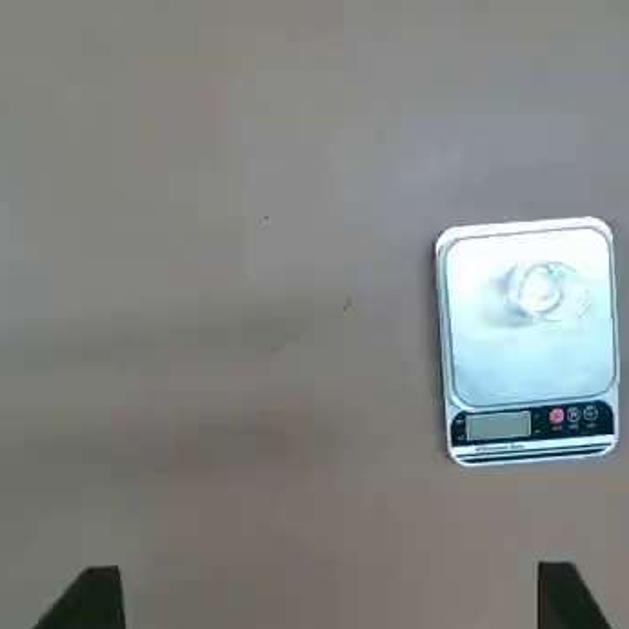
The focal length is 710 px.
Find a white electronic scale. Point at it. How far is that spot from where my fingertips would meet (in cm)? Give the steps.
Where the fingertips would meet: at (336, 568), depth ≈ 15.6 cm
White electronic scale: at (526, 346), depth ≈ 57.8 cm
Ahead = object depth - fingertip depth = 57.8 - 15.6 = 42.2 cm
Right of the fingertips ≈ 13.3 cm
Down from the fingertips ≈ -3.4 cm
Total distance = sqrt(ahead^2 + right^2 + down^2) = sqrt(42.2^2 + 13.3^2 + (-3.4)^2) = 44.4 cm
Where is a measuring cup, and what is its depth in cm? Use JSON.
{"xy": [542, 289], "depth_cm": 56.8}
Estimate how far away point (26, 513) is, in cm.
61.6
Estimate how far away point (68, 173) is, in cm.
58.5
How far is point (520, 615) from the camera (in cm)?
63.5
